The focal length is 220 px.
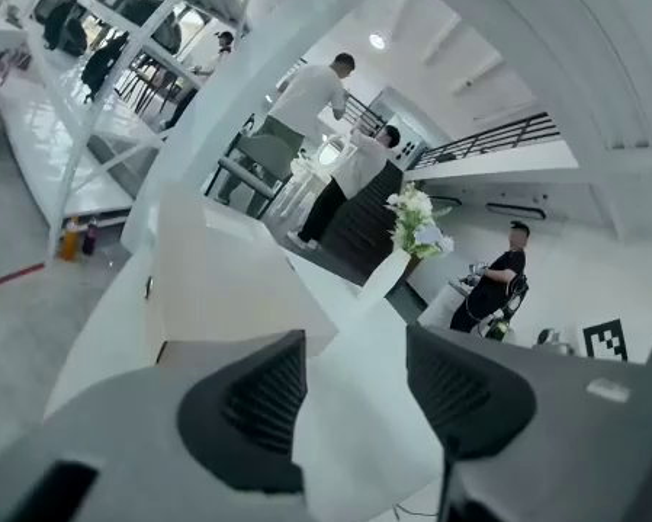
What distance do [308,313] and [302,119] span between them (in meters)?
1.78

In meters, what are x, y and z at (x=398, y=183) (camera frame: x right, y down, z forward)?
(2.059, -2.168, 5.738)

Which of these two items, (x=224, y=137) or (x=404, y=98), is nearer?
(x=224, y=137)

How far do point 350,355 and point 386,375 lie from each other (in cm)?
8.9

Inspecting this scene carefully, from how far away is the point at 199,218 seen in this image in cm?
32.4

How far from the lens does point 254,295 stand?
0.882ft

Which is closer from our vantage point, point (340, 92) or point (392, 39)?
point (340, 92)

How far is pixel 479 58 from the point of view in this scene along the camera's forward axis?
11.349 ft

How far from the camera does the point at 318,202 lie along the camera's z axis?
2257 millimetres

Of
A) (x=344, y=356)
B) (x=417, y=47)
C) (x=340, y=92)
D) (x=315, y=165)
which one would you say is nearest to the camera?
(x=344, y=356)

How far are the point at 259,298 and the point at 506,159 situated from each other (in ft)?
11.63

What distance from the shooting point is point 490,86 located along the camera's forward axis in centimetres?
391.9

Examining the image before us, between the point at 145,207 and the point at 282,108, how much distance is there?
1.27 metres

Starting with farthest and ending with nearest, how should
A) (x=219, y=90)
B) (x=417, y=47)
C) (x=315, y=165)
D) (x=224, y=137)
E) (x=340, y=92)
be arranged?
(x=417, y=47) > (x=315, y=165) > (x=340, y=92) > (x=224, y=137) > (x=219, y=90)

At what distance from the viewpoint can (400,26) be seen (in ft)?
13.44

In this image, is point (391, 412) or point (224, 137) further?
point (224, 137)

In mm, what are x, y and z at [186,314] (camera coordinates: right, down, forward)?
(-121, 50, 179)

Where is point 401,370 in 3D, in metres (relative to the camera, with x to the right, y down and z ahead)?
(0.163, 0.250, 0.464)

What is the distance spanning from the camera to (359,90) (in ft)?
18.83

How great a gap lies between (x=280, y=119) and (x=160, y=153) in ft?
3.36

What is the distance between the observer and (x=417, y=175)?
4928 millimetres

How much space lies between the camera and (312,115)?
1609mm

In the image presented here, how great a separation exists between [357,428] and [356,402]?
0.05 meters
